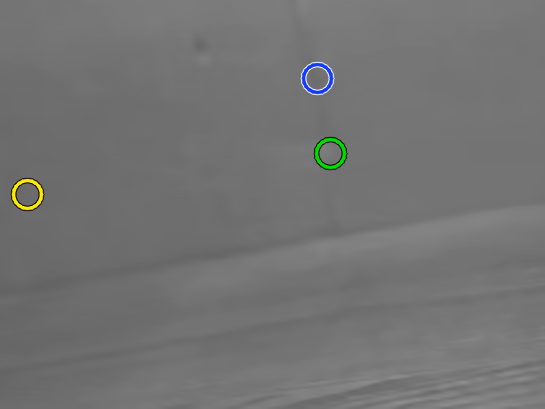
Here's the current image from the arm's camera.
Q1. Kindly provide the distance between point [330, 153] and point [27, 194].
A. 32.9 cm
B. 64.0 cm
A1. A

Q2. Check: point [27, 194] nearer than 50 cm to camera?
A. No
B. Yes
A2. A

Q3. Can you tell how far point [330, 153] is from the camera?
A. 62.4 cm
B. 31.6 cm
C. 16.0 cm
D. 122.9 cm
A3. A

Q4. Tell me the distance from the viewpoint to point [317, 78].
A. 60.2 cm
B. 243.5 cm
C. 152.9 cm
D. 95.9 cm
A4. A

